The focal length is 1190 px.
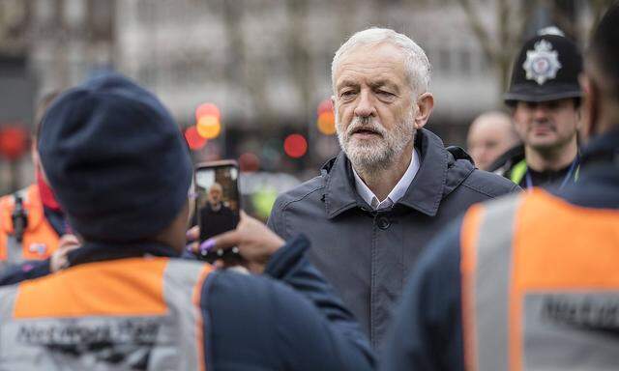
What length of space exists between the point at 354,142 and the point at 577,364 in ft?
8.99

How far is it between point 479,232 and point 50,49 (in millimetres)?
61784

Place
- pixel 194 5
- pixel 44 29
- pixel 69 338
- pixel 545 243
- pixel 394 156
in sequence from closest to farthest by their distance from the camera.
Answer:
1. pixel 545 243
2. pixel 69 338
3. pixel 394 156
4. pixel 44 29
5. pixel 194 5

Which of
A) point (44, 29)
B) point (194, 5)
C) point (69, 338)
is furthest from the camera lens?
point (194, 5)

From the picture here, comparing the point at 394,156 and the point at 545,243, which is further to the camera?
the point at 394,156

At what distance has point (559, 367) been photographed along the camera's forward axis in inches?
90.7

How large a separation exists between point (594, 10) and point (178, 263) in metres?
9.64

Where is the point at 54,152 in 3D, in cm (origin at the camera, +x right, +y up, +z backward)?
(-61, 8, -287)

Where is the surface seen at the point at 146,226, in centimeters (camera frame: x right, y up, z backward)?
(-39, -10, -287)

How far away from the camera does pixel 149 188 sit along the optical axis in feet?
9.37

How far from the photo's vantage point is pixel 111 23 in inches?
2660

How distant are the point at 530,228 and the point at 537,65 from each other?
440cm

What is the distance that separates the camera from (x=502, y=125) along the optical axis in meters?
9.10

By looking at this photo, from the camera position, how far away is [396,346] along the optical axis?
8.28 feet

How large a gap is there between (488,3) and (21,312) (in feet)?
166

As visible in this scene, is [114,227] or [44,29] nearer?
[114,227]

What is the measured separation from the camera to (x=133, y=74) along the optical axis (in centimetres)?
6475

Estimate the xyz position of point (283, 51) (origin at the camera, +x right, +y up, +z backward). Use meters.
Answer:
(-1.10, 5.77, -51.31)

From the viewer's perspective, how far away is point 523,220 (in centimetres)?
237

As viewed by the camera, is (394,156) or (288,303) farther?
(394,156)

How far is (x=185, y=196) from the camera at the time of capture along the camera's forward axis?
295 cm

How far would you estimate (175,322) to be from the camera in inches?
108

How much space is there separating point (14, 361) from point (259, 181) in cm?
2259
